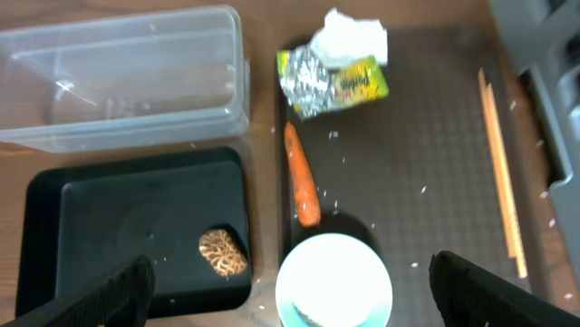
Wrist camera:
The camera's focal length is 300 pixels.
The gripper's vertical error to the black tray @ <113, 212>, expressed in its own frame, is 154 mm down.
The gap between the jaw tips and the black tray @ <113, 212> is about 373 mm.
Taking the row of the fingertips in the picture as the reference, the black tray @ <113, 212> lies above it.
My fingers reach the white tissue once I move 79 mm to the right, 48 mm up and 355 mm forward.
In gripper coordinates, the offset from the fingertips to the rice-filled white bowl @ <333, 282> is 47 mm to the right, 198 mm down and 173 mm forward.
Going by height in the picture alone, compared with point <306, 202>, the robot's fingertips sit lower.
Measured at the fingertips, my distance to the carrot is 260 mm.
